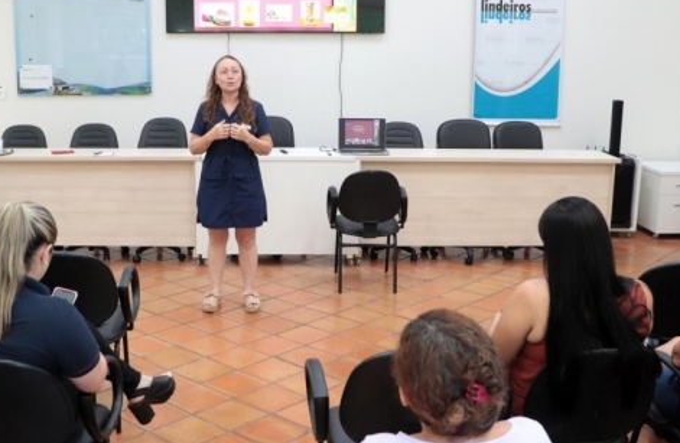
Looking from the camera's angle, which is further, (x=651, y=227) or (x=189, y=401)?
(x=651, y=227)

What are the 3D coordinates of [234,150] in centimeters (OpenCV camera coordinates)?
(-62, -41, 514)

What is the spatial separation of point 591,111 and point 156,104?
13.3ft

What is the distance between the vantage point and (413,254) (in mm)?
6746

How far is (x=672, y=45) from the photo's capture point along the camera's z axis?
324 inches

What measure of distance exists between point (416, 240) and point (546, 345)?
4.08 meters

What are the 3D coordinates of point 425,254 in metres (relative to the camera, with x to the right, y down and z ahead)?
(0.67, 0.26, 6.89)

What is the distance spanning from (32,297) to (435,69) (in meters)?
6.18

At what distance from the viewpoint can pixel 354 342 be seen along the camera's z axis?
4781 mm

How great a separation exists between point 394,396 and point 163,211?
4248 millimetres

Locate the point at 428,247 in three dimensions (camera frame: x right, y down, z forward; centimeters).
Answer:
(68, 20, 678)

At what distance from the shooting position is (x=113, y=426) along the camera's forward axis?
9.08 ft

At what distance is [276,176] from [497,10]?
304 centimetres

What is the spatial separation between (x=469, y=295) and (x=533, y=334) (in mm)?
3275

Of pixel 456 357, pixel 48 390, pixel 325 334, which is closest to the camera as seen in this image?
pixel 456 357

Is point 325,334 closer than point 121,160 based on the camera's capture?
Yes

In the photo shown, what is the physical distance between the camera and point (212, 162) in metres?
5.18

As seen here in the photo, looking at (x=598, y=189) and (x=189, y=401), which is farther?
(x=598, y=189)

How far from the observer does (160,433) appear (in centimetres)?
363

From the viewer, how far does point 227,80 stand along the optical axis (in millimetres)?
4959

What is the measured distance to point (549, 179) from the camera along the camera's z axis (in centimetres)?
664

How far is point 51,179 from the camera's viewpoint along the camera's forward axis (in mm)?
6369

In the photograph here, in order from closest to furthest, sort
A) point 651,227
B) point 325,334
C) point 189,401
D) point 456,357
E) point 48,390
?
point 456,357 → point 48,390 → point 189,401 → point 325,334 → point 651,227
